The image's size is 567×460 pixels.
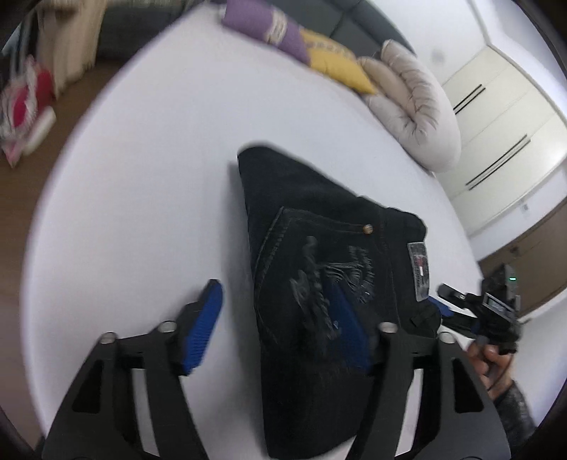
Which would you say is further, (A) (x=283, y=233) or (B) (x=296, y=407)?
(A) (x=283, y=233)

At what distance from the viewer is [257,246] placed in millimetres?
144

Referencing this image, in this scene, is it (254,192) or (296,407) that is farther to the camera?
(254,192)

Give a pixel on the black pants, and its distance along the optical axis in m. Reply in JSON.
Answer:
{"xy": [318, 268], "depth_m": 0.132}

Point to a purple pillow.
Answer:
(261,24)

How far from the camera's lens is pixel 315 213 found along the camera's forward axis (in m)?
0.151

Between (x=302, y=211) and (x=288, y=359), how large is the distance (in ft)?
0.311

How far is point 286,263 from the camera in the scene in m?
0.135

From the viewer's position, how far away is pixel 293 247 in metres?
0.138

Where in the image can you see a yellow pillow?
[333, 60]

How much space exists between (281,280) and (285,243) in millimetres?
24

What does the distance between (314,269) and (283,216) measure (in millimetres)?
41

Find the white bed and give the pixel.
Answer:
[142, 176]

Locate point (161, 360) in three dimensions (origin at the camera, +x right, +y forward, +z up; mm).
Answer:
(-39, 57, -41)

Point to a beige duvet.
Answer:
[414, 106]

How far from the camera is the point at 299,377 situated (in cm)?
10.5

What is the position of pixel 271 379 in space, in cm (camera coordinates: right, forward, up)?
(-0.4, 11.2, -8.6)

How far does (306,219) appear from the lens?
14.7 centimetres

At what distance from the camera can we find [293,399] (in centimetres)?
9.9

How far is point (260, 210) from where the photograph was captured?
15.5cm

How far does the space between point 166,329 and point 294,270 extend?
0.265 ft
